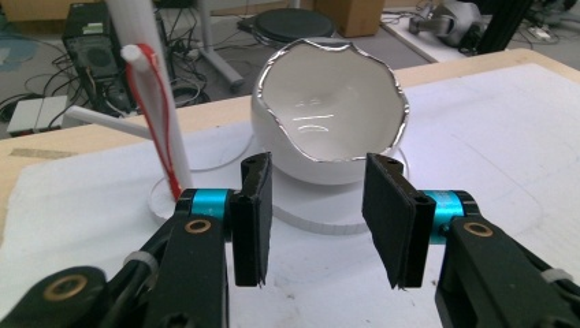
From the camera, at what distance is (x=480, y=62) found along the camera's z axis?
571 millimetres

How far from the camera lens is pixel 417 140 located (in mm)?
356

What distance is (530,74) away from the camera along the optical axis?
513mm

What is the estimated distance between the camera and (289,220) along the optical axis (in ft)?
0.842

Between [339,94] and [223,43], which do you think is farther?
[223,43]

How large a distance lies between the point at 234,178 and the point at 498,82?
466 mm

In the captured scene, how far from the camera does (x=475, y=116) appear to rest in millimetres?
402

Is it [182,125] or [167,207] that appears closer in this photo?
[167,207]

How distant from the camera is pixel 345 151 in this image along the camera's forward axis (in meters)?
0.287

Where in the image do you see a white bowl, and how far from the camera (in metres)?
[328, 119], 0.303 metres

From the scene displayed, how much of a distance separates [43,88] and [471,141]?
6.365 feet

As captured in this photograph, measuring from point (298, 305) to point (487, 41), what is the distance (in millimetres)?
1490

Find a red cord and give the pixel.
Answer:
(164, 116)

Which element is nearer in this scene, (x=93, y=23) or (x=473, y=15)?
(x=93, y=23)

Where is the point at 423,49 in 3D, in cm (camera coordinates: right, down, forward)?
(94.5, -81.2, 209.7)

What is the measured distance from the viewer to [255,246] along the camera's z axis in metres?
0.077

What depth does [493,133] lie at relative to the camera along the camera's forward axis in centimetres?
37.8

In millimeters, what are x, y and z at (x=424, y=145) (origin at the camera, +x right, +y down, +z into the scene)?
(159, -22, 349)

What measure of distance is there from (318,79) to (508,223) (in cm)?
22.7

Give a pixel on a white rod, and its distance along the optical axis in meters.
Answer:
(147, 88), 0.163 meters
